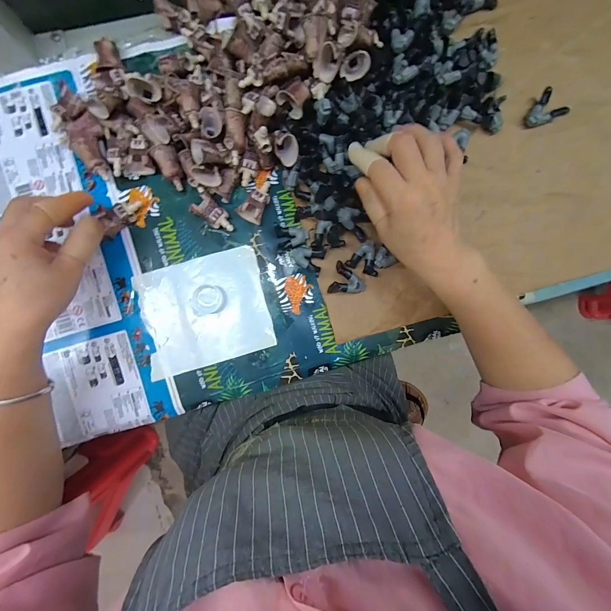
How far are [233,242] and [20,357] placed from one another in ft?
0.71

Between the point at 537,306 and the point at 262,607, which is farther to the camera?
the point at 537,306

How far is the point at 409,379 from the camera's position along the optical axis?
112.2cm

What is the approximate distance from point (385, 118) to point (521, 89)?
185mm

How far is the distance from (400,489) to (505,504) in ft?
0.21

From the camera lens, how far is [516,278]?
0.34m

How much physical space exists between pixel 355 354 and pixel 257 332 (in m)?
0.12

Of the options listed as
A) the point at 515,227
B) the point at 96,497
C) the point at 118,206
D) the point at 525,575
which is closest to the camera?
the point at 525,575

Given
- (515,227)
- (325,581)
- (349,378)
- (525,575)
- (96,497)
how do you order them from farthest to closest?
1. (96,497)
2. (349,378)
3. (515,227)
4. (325,581)
5. (525,575)

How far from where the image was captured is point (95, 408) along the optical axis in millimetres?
321

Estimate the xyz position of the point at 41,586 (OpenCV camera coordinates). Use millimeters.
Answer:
(-200, 213, 216)

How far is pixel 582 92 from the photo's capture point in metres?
0.34

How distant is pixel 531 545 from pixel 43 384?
386mm

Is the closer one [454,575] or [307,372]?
[454,575]

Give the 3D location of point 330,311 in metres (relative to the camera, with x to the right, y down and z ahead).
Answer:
(0.029, 0.007, 0.334)

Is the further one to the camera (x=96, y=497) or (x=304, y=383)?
(x=96, y=497)

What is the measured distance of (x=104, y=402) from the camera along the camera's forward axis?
0.32 metres

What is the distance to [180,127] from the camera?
12.19 inches

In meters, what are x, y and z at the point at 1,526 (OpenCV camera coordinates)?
(-0.248, 0.181, 0.232)

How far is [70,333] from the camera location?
31.8 cm

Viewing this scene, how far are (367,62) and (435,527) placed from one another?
1.331 ft

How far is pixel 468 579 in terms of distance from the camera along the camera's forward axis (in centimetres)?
14.8

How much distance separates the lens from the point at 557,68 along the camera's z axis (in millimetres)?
346
